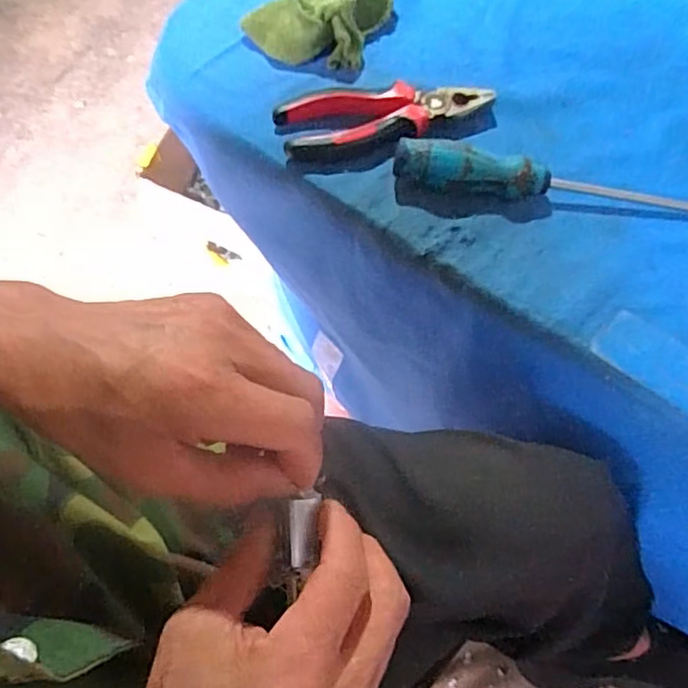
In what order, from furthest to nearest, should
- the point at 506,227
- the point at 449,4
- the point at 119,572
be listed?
the point at 449,4 > the point at 506,227 > the point at 119,572

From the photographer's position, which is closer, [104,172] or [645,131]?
[645,131]

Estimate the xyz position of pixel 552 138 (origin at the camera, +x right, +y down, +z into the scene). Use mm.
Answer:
(155, -149, 491)

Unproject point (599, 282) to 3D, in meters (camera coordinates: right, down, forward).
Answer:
(0.171, -0.037, 0.428)

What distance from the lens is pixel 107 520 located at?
0.334 meters

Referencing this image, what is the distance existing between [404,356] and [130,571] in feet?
0.941

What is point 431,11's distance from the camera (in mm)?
558

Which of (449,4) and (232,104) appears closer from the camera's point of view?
(232,104)

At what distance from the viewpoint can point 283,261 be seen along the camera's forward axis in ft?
1.818

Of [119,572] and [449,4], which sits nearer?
[119,572]

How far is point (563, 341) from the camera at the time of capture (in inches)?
16.14

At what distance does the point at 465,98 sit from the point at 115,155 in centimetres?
101.3

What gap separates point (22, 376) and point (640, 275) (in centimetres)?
38.7

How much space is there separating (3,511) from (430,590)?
243 mm

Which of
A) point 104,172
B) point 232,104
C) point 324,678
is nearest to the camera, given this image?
point 324,678

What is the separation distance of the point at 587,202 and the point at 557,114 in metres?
0.088

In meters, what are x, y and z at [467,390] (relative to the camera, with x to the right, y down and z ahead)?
(0.097, 0.041, 0.488)

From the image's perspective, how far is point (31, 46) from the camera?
1.468 meters

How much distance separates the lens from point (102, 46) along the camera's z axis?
4.831 ft

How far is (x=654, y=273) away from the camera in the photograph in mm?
436

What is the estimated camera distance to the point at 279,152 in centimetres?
47.1

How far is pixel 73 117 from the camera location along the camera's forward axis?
1.362 metres

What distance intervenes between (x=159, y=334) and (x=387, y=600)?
0.468 feet
